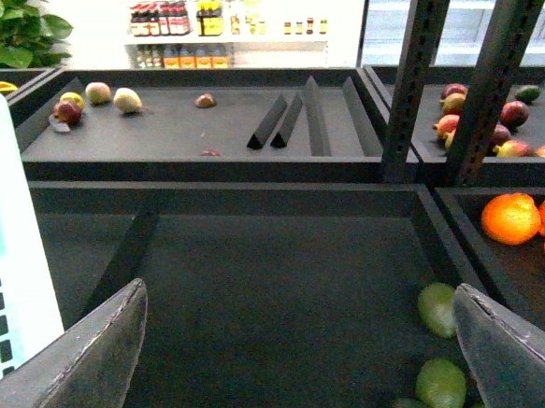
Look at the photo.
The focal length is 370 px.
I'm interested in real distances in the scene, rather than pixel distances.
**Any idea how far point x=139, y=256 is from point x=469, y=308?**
69.2 cm

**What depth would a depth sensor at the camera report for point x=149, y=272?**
67.6 cm

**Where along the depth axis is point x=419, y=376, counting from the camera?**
47.8 cm

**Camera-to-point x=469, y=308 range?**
9.2 cm

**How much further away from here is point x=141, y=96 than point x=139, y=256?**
71.6 cm

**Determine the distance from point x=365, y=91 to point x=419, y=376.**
97.8 cm

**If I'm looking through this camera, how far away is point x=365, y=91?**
124.3 cm

